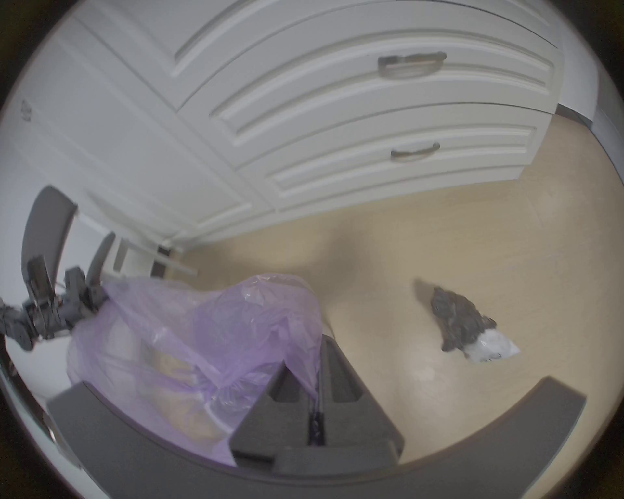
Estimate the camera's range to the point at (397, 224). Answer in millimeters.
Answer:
Seen from the camera, the point at (397, 224) lies at a depth of 421 mm.
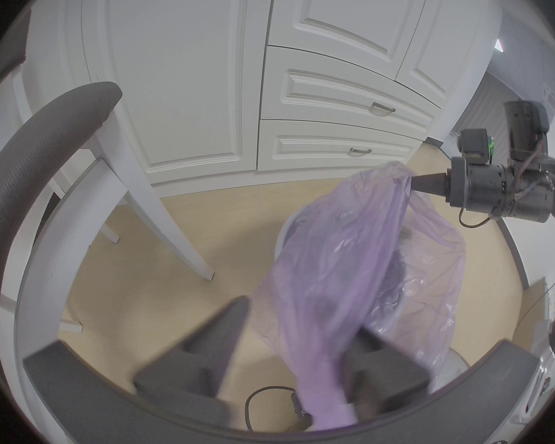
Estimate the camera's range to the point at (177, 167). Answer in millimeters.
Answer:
Seen from the camera, the point at (177, 167) lies at a depth of 432 mm.
